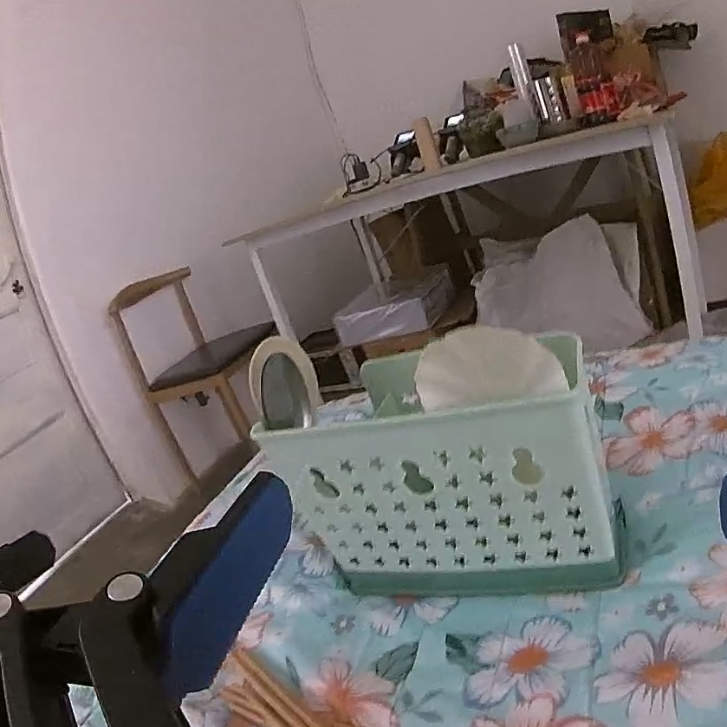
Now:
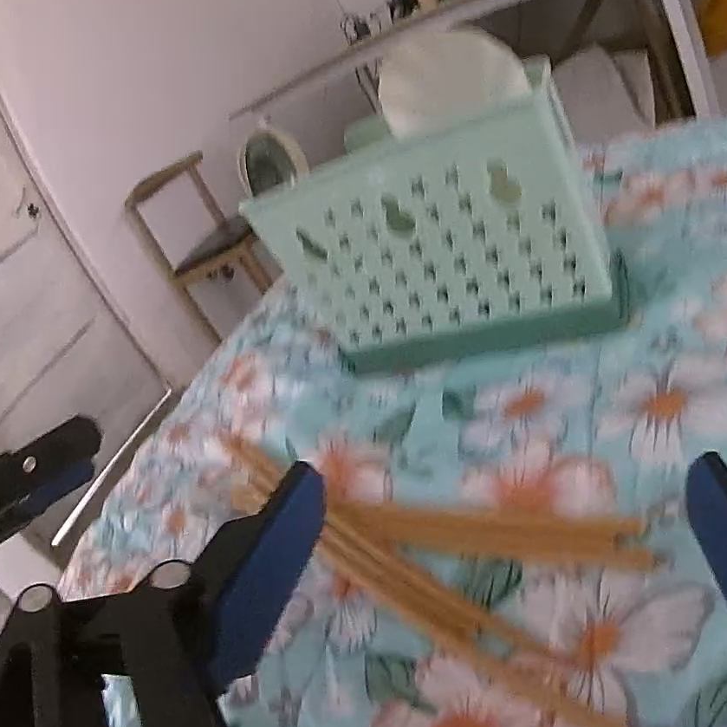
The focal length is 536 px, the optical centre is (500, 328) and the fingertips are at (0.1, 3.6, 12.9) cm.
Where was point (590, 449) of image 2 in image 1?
[591, 711]
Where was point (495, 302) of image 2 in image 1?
[501, 556]
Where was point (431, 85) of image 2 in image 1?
[468, 372]
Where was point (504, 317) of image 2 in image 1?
[508, 566]
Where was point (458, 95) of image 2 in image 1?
[494, 384]
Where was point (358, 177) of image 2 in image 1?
[380, 437]
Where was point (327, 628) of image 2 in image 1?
out of view
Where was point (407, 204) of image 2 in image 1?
[428, 470]
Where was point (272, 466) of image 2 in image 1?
[269, 677]
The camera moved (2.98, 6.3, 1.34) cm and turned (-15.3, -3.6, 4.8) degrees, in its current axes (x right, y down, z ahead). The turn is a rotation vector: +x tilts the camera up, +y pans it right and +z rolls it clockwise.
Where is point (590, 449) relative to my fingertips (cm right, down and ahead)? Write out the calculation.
Same point in image 1: (591, 711)
Lens distortion: too large to triangulate
Depth ≈ 22.2 cm
Right of the camera ≈ 3.8 cm
Down from the camera ≈ 5.2 cm
From the fingertips = (right, down, depth) − fingertips = (3.8, 5.2, 22.2) − (0.1, 3.6, 12.9) = (3.7, 1.6, 9.3) cm
Between the fingers? no
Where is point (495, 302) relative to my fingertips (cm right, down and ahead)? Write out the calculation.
Same point in image 1: (501, 556)
Lens distortion: too large to triangulate
Depth ≈ 29.6 cm
Right of the camera = (x − centre x) × depth ÷ focal length = (495 − 500) × 29.6 ÷ 536 = -0.3 cm
Down from the camera = (y − centre y) × depth ÷ focal length = (302 − 328) × 29.6 ÷ 536 = -1.4 cm
From the fingertips = (right, down, depth) − fingertips = (-0.3, -1.4, 29.6) − (0.1, 3.6, 12.9) = (-0.4, -5.0, 16.7) cm
Between the fingers? no
